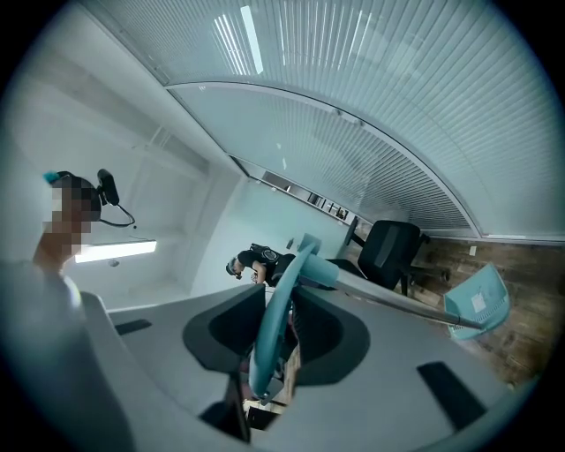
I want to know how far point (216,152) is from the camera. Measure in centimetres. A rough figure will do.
171cm
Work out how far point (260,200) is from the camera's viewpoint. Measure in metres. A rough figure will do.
2.47m
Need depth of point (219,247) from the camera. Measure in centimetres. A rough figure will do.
251cm
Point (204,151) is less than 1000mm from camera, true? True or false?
false
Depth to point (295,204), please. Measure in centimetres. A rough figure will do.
241cm
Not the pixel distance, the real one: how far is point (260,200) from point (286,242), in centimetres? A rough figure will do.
91cm
